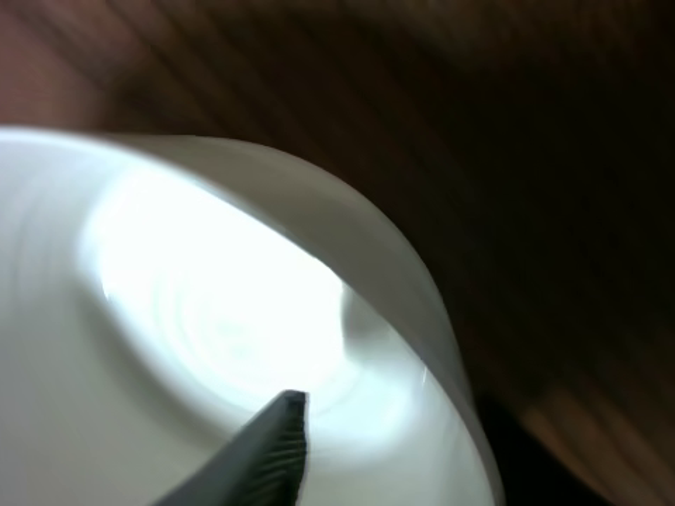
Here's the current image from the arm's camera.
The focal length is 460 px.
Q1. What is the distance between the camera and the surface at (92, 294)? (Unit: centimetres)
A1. Roughly 12.7 centimetres from the viewpoint.

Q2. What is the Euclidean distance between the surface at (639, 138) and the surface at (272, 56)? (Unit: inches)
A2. Roughly 2.7 inches in a straight line.

